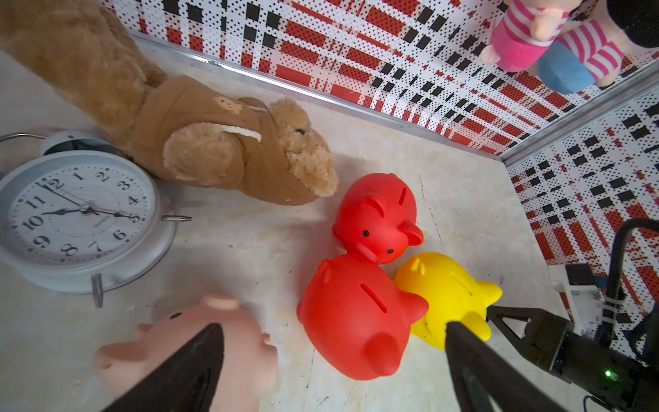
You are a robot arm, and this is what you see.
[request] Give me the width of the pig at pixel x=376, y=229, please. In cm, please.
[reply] 10.9 centimeters.
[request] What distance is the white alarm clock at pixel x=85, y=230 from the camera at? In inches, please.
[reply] 7.6 inches.
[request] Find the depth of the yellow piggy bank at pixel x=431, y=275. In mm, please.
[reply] 289 millimeters.
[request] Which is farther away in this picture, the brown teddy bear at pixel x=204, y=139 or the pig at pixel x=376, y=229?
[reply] The pig.
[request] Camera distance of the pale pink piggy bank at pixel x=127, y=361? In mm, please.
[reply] 142 millimeters.
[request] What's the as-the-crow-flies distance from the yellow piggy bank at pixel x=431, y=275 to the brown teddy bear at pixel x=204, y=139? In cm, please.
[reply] 27.8 centimeters.
